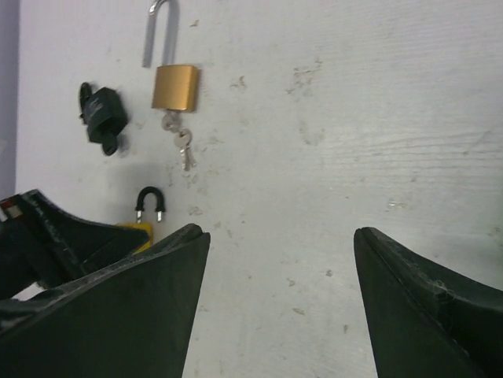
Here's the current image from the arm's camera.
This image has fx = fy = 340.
<question>Which side of centre, left or right, is the only one the black shackle is absent from?</question>
<answer>Right</answer>
<question>Rejecting the object shown higher in the frame, which of the brass padlock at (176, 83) or the black shackle would be chosen?</question>
<answer>The black shackle</answer>
